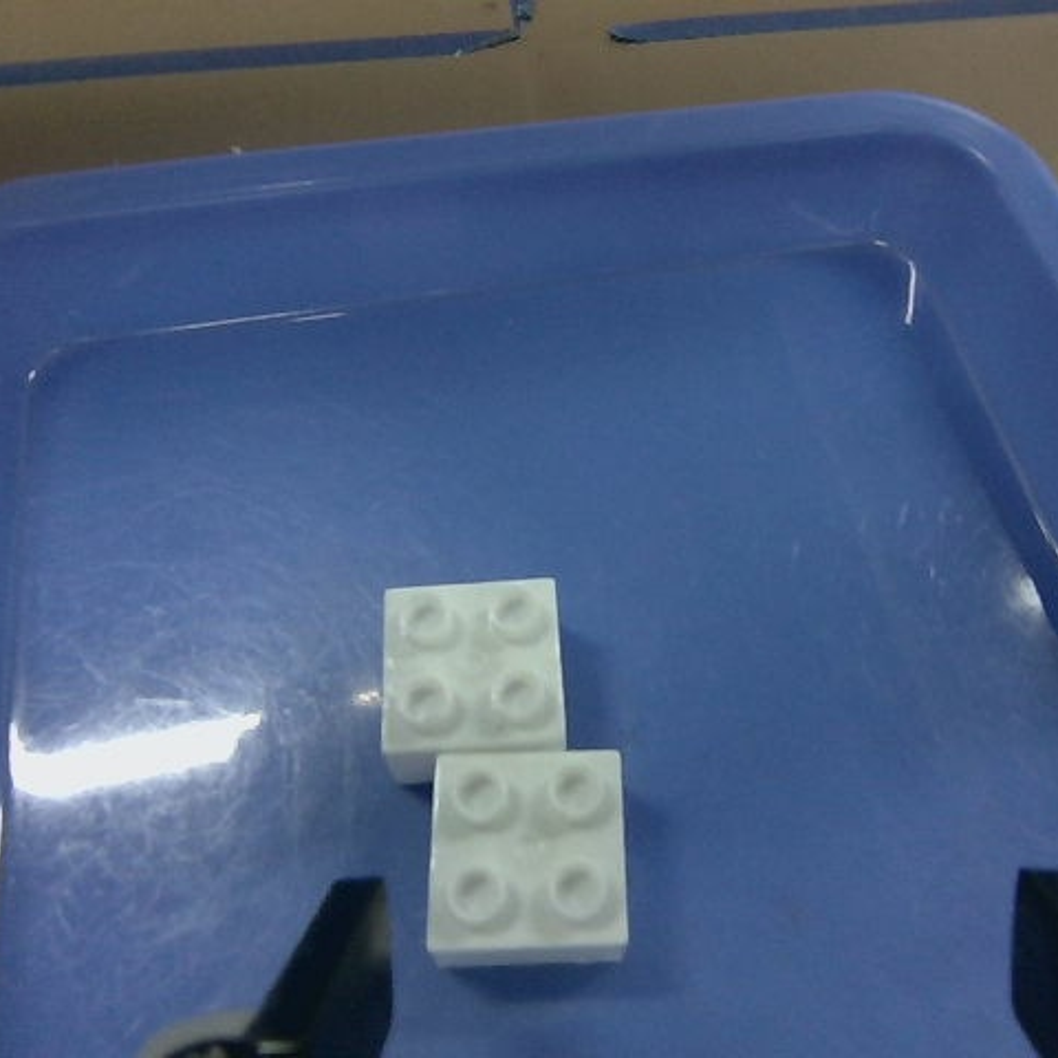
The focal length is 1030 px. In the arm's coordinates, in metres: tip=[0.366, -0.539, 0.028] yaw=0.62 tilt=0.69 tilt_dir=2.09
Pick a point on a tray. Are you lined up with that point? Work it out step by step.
Tray: at (935, 611)
Where the gripper would land, going straight down: (675, 934)
Error right in the picture ~ 0.058 m
Error up in the picture ~ 0.064 m
Picture right, in the arm's axes = (cos(yaw), sin(yaw)) = (cos(0.62), sin(0.62)) = (0.814, 0.581)
Picture up, in the arm's axes = (-sin(yaw), cos(yaw)) = (-0.581, 0.814)
Move = error right * picture right + error up * picture up = 0.058 * (0.814, 0.581) + 0.064 * (-0.581, 0.814) = (0.010, 0.086) m
New position = tip + move = (0.366, -0.539) + (0.010, 0.086) = (0.376, -0.453) m
Length of the move = sqrt(0.010**2 + 0.086**2) = 0.087 m
Lined up (within 0.02 m)? 0.087 >= 0.02, so no
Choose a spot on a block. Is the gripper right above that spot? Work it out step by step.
Block: at (530, 825)
Where the gripper would land, going straight down: (675, 934)
Error right in the picture ~ -0.026 m
Error up in the picture ~ 0.014 m
Picture right, in the arm's axes = (cos(yaw), sin(yaw)) = (cos(0.62), sin(0.62)) = (0.814, 0.581)
Picture up, in the arm's axes = (-sin(yaw), cos(yaw)) = (-0.581, 0.814)
Move = error right * picture right + error up * picture up = -0.026 * (0.814, 0.581) + 0.014 * (-0.581, 0.814) = (-0.029, -0.004) m
New position = tip + move = (0.366, -0.539) + (-0.029, -0.004) = (0.337, -0.543) m
Length of the move = sqrt((-0.029)**2 + (-0.004)**2) = 0.029 m
Lined up (within 0.02 m)? 0.029 >= 0.02, so no
